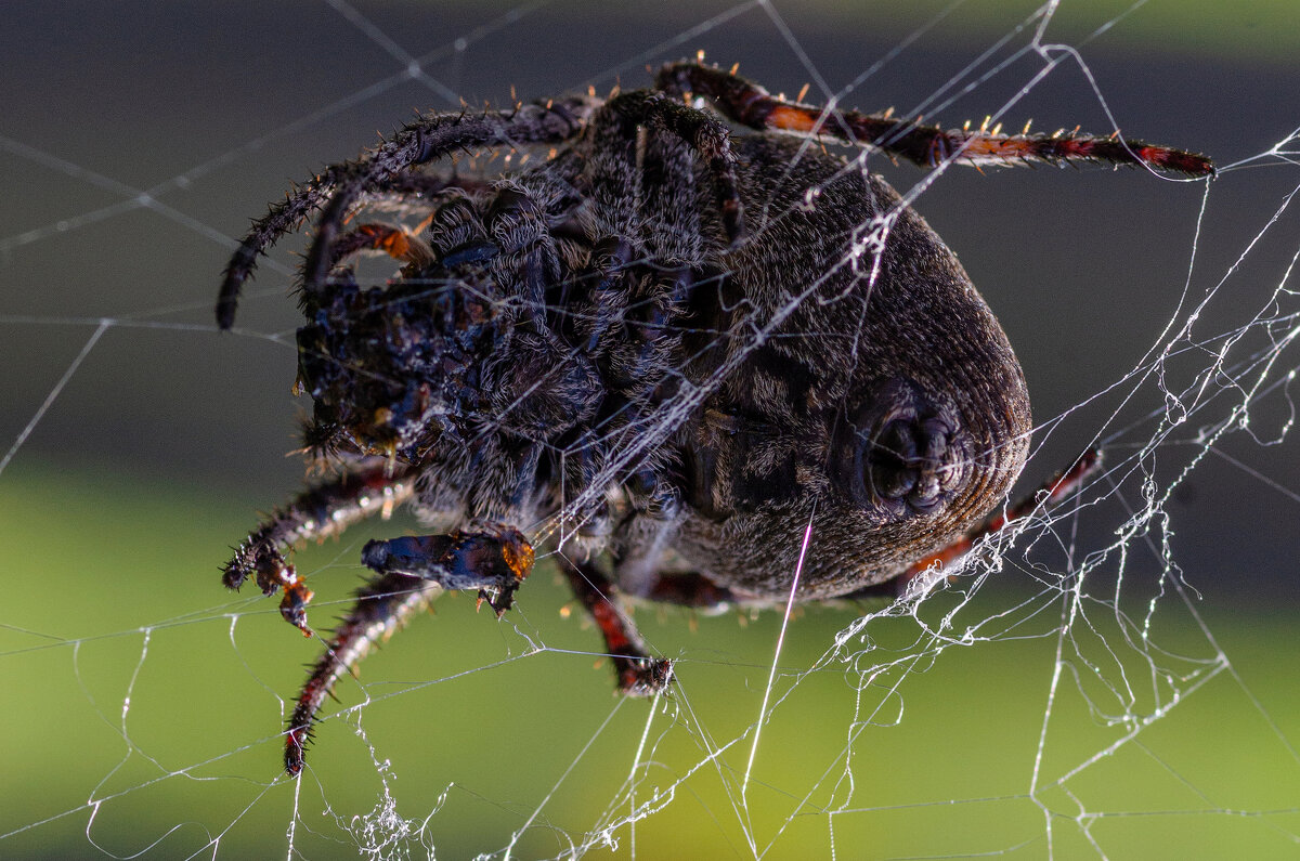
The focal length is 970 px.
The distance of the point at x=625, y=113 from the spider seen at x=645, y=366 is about 6 millimeters.
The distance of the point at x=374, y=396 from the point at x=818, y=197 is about 11 millimeters.
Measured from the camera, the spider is 23 millimeters away.
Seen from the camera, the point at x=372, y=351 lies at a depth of 21 millimeters.
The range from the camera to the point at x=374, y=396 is 21 millimeters.
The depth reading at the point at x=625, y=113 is 23 millimeters.
